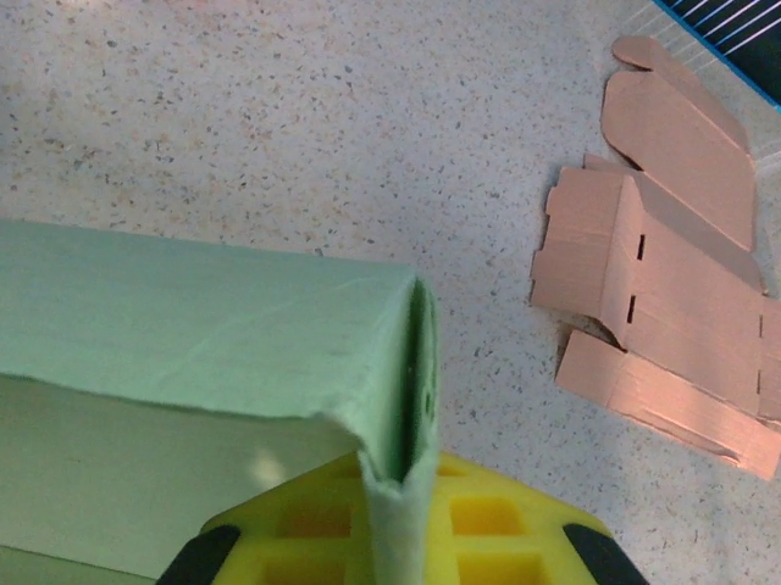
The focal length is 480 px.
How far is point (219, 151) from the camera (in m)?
0.21
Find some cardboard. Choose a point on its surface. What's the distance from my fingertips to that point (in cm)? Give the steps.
Where the fingertips would meet: at (399, 474), depth ≈ 9.3 cm
Cardboard: at (619, 380), depth ≈ 29.1 cm
Ahead = object depth - fingertip depth = 29.1 - 9.3 = 19.8 cm
Right of the fingertips ≈ 13.8 cm
Down from the fingertips ≈ 1.7 cm
Total distance = √(ahead² + right² + down²) = √(19.8² + 13.8² + 1.7²) = 24.2 cm
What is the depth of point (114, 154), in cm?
18.9
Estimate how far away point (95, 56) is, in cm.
19.4
